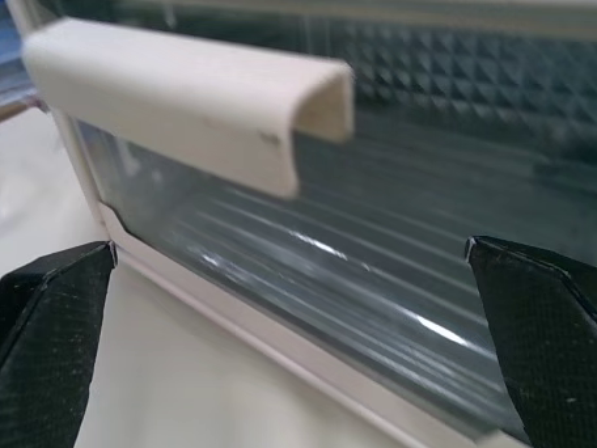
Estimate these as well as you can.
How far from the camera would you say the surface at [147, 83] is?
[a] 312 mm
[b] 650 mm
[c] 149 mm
c
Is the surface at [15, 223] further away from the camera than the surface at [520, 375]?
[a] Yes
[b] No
a
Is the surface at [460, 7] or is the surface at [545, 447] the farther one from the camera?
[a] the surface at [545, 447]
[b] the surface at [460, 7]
b
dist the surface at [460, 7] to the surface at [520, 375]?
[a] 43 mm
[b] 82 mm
b
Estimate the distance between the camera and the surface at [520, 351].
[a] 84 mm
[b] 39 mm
a
